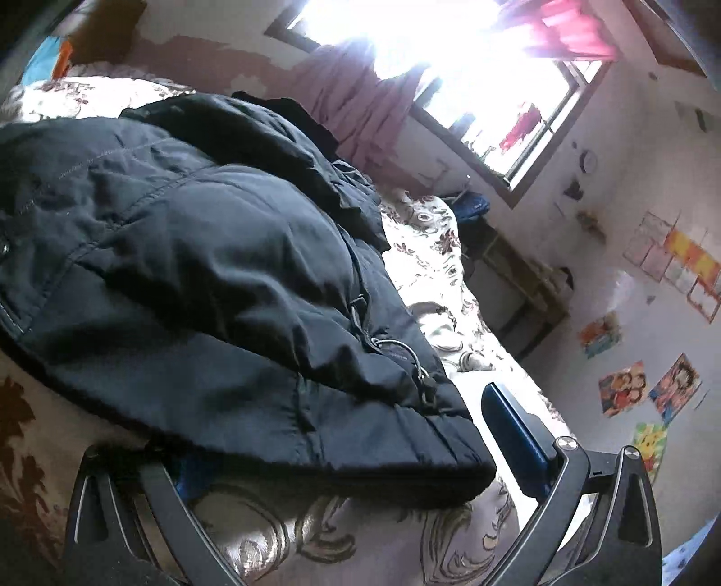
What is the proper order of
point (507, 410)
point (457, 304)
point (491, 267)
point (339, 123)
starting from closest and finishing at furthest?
point (507, 410), point (457, 304), point (339, 123), point (491, 267)

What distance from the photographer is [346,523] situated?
9.4 centimetres

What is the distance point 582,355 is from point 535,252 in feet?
2.718

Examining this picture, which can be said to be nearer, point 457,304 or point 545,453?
point 545,453

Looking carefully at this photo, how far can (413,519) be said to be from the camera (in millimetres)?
113

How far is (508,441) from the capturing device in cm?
8.3

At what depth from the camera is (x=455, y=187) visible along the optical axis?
1.438 m

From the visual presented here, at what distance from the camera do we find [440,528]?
0.117 m

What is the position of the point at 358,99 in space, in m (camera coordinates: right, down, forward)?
(-0.032, -0.967, 1.050)

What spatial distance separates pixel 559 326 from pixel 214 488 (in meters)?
2.238

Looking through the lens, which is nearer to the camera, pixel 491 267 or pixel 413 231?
pixel 413 231

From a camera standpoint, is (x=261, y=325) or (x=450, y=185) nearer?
(x=261, y=325)

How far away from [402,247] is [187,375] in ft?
2.589

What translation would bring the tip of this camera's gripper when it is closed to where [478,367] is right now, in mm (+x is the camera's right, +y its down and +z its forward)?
(159, 53, 233)

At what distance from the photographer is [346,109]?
1063 millimetres

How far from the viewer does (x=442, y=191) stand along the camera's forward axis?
1440 mm

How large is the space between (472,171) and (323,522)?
1.693m

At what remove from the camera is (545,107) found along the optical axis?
1.210 metres

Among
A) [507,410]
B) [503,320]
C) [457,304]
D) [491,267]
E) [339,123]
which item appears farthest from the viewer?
[503,320]

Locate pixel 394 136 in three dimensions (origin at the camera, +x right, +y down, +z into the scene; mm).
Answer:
(143, -833, 1194)

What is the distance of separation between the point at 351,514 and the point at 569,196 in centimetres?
223.8

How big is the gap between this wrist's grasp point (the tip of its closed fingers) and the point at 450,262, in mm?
846

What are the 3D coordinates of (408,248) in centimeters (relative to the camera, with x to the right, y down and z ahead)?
(13.4, -17.6, 86.2)

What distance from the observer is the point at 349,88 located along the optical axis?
3.325ft

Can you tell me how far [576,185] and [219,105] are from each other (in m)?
2.220

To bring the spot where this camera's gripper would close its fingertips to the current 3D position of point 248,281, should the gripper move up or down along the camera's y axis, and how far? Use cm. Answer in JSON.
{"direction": "up", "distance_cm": 4.5}

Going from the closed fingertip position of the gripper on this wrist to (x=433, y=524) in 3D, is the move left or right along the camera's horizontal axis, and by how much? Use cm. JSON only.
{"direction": "right", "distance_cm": 3.8}
